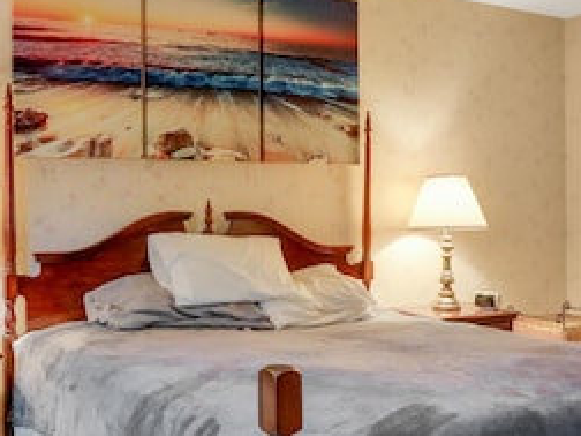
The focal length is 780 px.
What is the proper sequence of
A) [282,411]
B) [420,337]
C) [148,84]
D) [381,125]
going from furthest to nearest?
[381,125] → [148,84] → [420,337] → [282,411]

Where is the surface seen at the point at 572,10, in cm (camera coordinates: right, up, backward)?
(181, 135, -525)

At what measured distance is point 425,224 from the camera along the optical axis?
14.3 feet

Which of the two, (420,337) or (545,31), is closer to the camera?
(420,337)

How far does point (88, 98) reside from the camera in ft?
11.8

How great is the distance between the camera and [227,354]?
8.76ft

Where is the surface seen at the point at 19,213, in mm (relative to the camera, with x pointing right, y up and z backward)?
(-1237, 21, -3469)

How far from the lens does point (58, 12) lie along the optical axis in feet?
11.5

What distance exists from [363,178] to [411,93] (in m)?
0.63

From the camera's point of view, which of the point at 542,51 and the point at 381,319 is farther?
the point at 542,51

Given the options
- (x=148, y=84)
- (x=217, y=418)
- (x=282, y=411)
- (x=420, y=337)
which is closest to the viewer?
(x=282, y=411)

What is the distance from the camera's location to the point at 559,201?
5439 millimetres

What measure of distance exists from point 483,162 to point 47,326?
293cm

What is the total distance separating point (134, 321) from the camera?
3209 millimetres

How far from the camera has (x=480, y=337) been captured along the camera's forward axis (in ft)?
10.3

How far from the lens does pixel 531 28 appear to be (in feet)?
17.4

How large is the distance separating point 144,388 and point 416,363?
91 cm

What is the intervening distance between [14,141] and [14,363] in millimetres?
976

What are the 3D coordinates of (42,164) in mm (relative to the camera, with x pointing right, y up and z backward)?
(-1149, 245, -3524)

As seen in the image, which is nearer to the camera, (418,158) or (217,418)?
(217,418)

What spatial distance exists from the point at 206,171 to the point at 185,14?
2.59 feet

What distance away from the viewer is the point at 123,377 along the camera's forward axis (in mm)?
2398

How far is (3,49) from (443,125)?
8.73 ft
